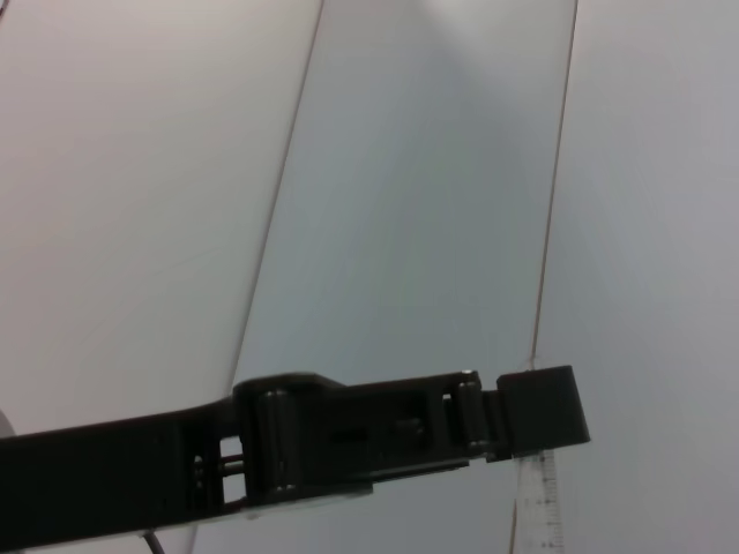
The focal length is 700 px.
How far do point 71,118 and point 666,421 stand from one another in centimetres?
65.5

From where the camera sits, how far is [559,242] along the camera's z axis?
0.60m

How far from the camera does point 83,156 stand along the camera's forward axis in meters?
0.77

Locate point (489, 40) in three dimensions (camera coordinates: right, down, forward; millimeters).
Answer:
(117, -250, 737)

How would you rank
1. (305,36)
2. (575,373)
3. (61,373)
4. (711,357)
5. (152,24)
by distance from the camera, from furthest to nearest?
(305,36), (152,24), (61,373), (575,373), (711,357)

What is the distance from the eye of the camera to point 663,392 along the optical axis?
1.639ft

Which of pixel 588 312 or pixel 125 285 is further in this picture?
pixel 125 285

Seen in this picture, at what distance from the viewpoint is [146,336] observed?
0.79 meters

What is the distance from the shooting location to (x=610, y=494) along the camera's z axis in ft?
1.63

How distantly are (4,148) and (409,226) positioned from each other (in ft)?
1.37

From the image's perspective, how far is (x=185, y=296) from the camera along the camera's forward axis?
0.83 metres

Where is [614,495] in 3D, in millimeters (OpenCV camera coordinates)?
(167, 152, 495)

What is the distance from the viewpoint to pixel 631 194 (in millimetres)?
567

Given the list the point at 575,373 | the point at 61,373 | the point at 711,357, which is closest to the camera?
the point at 711,357

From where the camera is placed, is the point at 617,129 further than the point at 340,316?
No

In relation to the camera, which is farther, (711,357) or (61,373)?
(61,373)

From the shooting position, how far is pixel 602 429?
520 millimetres

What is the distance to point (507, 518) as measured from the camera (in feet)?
1.78

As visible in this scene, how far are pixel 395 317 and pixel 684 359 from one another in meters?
0.29

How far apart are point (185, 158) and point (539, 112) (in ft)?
1.41

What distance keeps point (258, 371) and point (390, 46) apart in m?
0.43

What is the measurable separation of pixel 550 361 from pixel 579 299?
0.06 metres

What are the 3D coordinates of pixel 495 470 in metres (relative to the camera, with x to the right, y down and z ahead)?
(0.095, 0.154, 0.566)
